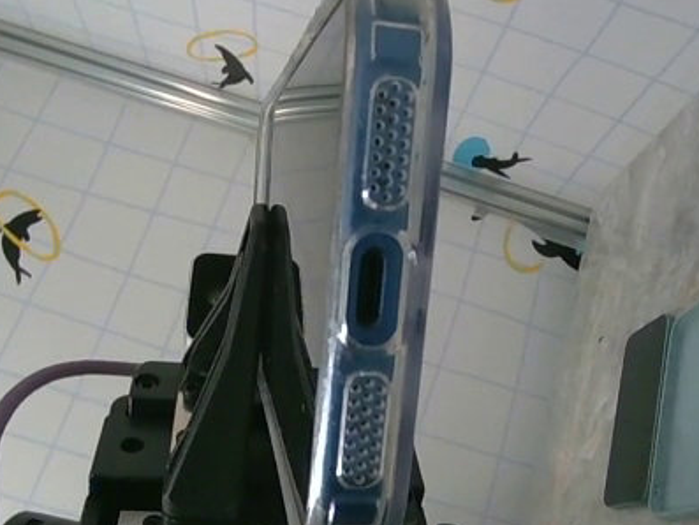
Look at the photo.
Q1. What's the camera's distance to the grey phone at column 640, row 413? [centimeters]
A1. 51.3

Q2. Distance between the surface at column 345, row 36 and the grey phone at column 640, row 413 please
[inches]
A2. 19.9

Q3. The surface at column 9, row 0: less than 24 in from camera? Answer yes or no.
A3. No.

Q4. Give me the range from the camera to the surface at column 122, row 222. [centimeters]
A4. 86.5

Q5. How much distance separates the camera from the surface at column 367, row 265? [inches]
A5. 3.1

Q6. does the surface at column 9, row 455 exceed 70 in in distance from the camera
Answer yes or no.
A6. No.

